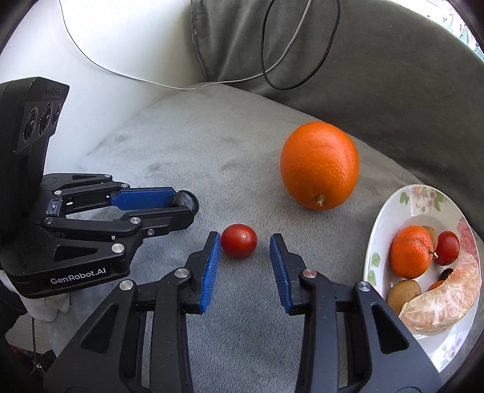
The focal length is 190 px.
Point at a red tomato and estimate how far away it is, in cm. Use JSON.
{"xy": [239, 238], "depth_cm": 11.9}
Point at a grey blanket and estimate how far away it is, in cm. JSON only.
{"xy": [214, 142], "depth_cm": 20.4}
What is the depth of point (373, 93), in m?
0.158
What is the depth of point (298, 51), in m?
0.186
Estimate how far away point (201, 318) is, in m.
0.102
